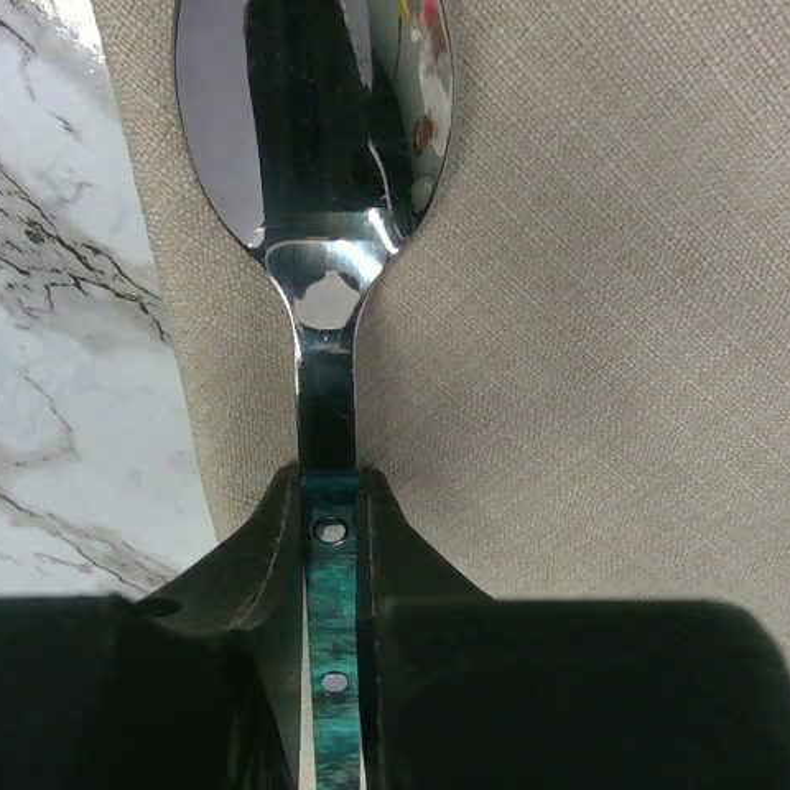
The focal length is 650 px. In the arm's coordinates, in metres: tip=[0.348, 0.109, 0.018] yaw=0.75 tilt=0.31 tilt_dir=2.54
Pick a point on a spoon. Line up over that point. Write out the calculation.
Spoon: pixel (316, 102)
Spot straight below the gripper: (336, 483)
Offset right in the image ≈ 0.000 m
Offset up in the image ≈ 0.082 m
Image right, in the arm's axes = (cos(yaw), sin(yaw)) = (cos(0.75), sin(0.75)) = (0.732, 0.682)
Image up, in the arm's axes = (-sin(yaw), cos(yaw)) = (-0.682, 0.732)
Move = offset right · image right + offset up · image up = 0.000 · (0.732, 0.682) + 0.082 · (-0.682, 0.732) = (-0.056, 0.060) m
Target = tip + move = (0.348, 0.109) + (-0.056, 0.060) = (0.292, 0.169) m
Length of the move = √((-0.056)² + 0.060²) = 0.082 m
Already lined up (within 0.02 m)? 0.082 ≥ 0.02, so no
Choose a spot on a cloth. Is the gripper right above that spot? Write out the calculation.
Cloth: pixel (624, 333)
Spot straight below the gripper: (336, 483)
Offset right in the image ≈ 0.057 m
Offset up in the image ≈ 0.040 m
Image right, in the arm's axes = (cos(yaw), sin(yaw)) = (cos(0.75), sin(0.75)) = (0.732, 0.682)
Image up, in the arm's axes = (-sin(yaw), cos(yaw)) = (-0.682, 0.732)
Move = offset right · image right + offset up · image up = 0.057 · (0.732, 0.682) + 0.040 · (-0.682, 0.732) = (0.014, 0.068) m
Target = tip + move = (0.348, 0.109) + (0.014, 0.068) = (0.362, 0.177) m
Length of the move = √(0.014² + 0.068²) = 0.069 m
Lined up (within 0.02 m)? 0.069 ≥ 0.02, so no
